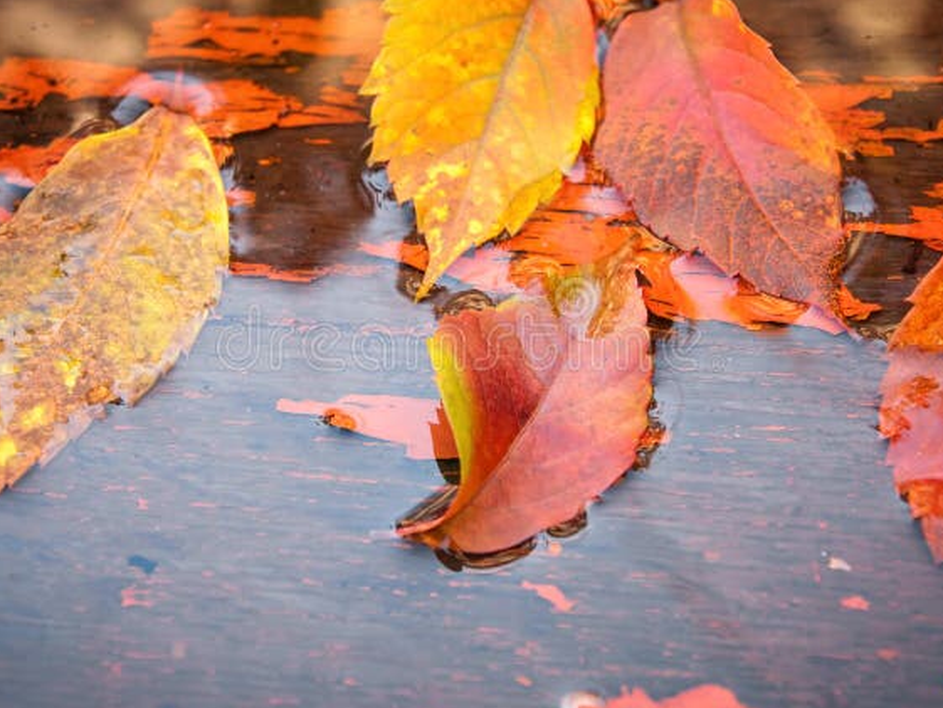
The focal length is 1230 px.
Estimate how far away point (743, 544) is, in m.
0.194
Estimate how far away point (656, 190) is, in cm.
21.0
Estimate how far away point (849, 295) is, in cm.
21.1
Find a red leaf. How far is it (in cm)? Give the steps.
Position in the image: (723, 145)
Edge pixels: (636, 14), (827, 303)
Apparent size = sqrt((827 - 636)^2 + (303 - 14)^2) = 346 px
Real size: about 5.9 cm
Depth = focal length * real size / apparent size = 1230 * 5.9 / 346 = 21.0 cm
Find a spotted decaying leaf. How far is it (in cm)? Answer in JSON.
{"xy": [76, 303], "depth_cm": 20.1}
